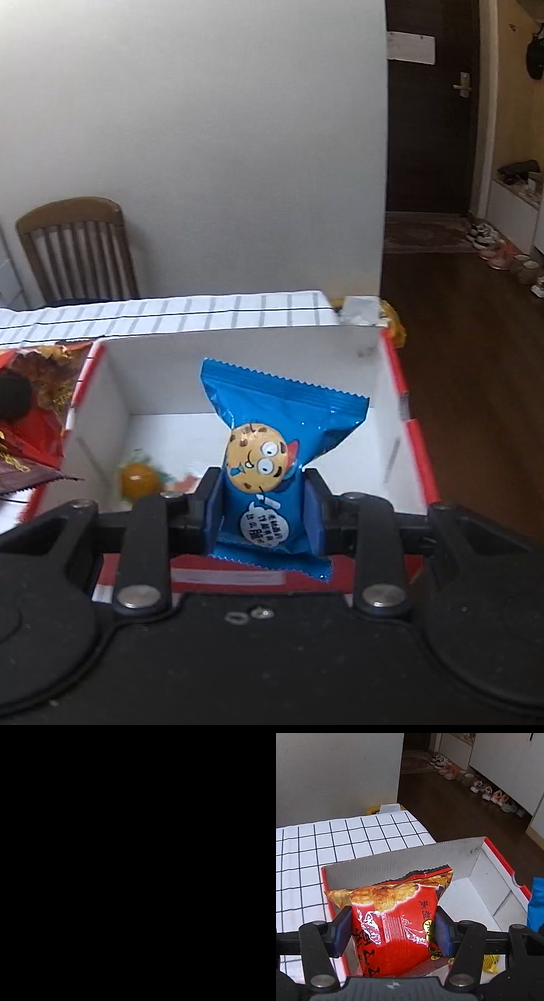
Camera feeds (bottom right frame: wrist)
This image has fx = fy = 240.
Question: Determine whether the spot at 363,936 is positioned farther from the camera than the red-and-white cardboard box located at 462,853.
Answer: no

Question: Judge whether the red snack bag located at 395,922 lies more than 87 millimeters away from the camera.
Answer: yes

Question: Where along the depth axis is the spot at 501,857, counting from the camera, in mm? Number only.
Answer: 353

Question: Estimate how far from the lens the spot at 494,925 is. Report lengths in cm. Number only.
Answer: 38.4

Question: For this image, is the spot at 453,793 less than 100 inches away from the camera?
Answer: yes

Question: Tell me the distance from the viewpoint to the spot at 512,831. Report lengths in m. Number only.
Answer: 1.848

